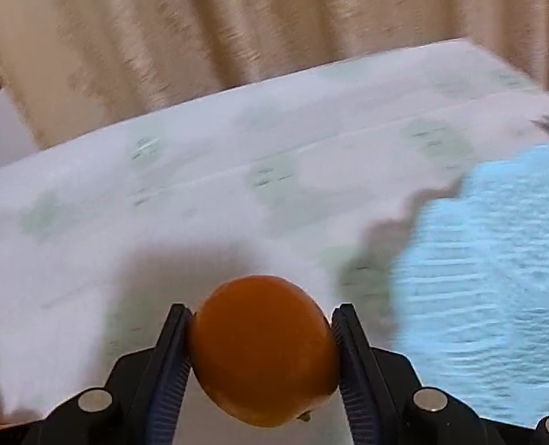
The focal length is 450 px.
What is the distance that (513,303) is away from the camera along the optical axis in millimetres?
210

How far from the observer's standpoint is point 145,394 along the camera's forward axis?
0.079 meters

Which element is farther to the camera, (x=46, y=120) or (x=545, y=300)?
(x=46, y=120)

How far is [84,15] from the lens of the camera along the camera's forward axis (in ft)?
1.777

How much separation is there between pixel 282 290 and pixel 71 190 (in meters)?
0.363

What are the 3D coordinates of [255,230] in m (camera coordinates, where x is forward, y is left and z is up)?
(0.306, 0.013, -0.006)

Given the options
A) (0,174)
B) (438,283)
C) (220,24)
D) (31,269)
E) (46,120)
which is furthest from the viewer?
(46,120)

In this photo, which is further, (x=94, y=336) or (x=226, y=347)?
(x=94, y=336)

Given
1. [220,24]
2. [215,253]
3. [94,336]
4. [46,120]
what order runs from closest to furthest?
1. [94,336]
2. [215,253]
3. [220,24]
4. [46,120]

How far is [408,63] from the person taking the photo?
0.436 metres

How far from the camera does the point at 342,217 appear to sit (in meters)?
0.297

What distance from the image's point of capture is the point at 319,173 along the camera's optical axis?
13.29 inches

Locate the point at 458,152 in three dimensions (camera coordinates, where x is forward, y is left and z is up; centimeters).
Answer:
(31.9, -14.2, 5.3)

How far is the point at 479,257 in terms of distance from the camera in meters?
0.214

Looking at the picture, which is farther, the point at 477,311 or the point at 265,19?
the point at 265,19

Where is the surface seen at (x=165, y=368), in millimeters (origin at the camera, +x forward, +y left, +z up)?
(89, 23, -31)

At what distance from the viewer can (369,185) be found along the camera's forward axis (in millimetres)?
314

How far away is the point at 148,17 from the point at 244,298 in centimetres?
62.0

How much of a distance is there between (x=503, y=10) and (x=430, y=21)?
5.60 inches

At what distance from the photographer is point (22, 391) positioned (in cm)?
24.2

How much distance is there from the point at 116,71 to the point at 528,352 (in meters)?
0.610

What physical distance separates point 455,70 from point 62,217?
40.9cm

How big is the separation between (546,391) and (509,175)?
11.4 centimetres
